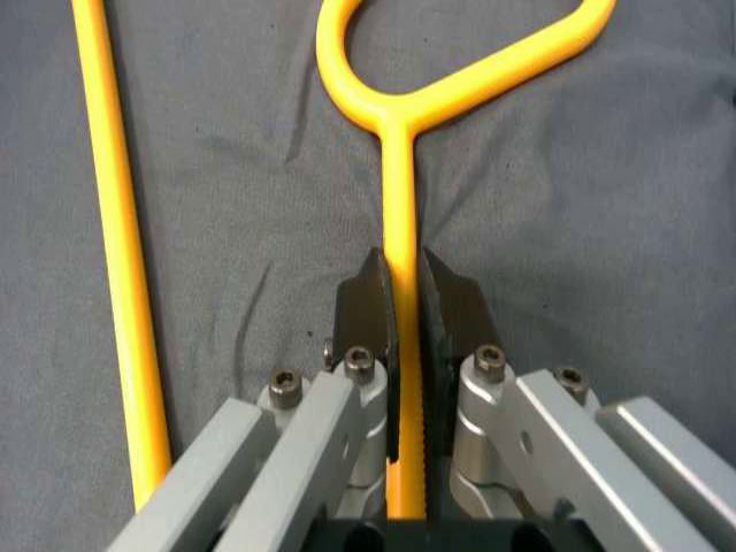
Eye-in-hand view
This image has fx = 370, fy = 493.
is the surface at (656, 94) further away than 3 in from cam
(A) No
(B) Yes
(B)

Which object has the greater depth, the surface at (289, 438) or the surface at (182, 119)?
(A) the surface at (289, 438)
(B) the surface at (182, 119)
(B)

How much distance separates the camera from the surface at (687, 396)?
(A) 5.4 in
(B) 3.6 in
(A)

Please report the distance between the lens and the surface at (396, 155).
(A) 14.6 in
(B) 5.6 in
(C) 23.7 in
(D) 9.0 in
(B)

Estimate the distance that separates the surface at (289, 438) and the surface at (182, 119).
(A) 10.7 in
(B) 5.1 in
(B)

Estimate how far from the lens the surface at (490, 190) is.
(A) 2.8 in
(B) 1.4 in
(C) 5.8 in
(D) 12.1 in
(C)

How far from the camera would you say the surface at (350, 257) is?
(A) 9.8 in
(B) 5.7 in
(B)

